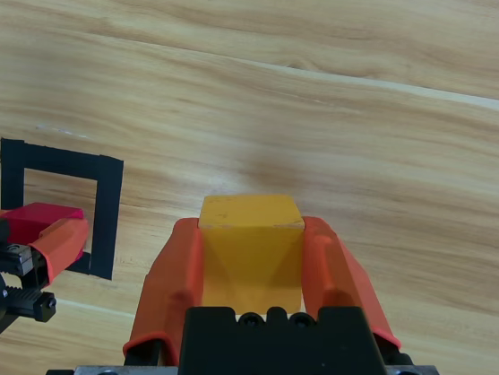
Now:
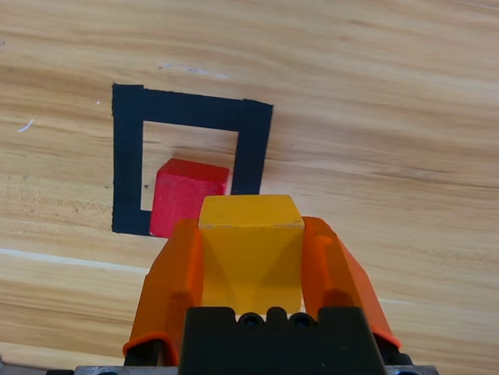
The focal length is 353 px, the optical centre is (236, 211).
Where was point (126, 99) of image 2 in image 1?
[11, 150]
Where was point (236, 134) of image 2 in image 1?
[95, 182]
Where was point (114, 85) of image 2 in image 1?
[2, 139]
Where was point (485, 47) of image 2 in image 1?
[285, 123]
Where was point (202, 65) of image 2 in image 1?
[68, 128]
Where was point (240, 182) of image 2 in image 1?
[101, 221]
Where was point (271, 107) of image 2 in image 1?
[122, 162]
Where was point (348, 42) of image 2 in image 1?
[177, 115]
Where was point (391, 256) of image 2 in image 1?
hidden
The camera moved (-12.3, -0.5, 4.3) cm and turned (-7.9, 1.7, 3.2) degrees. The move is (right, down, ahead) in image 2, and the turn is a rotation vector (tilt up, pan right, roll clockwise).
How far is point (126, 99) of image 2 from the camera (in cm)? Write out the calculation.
In image 1: (11, 150)
Lens distortion: small
With the camera's turn undone = (11, 150) rotated by (7.9, -1.7, -3.2) degrees = (-16, 110)
Parallax in x = -16 − 126 = -142 px
Pixels from centre = -16 − 236 = -252 px
Depth = (focal length × move right − pixels from centre × move ahead) ÷ parallax = (353 × (-12.3) − (-252) × 4.3) ÷ (-142) = (-4341.9 − (-1083.6)) ÷ (-142) = -3258.3 ÷ (-142) = 22.9 cm
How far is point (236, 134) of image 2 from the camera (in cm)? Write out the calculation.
In image 1: (95, 182)
Lens distortion: small
With the camera's turn undone = (95, 182) rotated by (7.9, -1.7, -3.2) degrees = (77, 140)
Parallax in x = 77 − 236 = -159 px
Pixels from centre = 77 − 236 = -159 px
Depth = (focal length × move right − pixels from centre × move ahead) ÷ parallax = (353 × (-12.3) − (-159) × 4.3) ÷ (-159) = (-4341.9 − (-683.7)) ÷ (-159) = -3658.2 ÷ (-159) = 23.0 cm
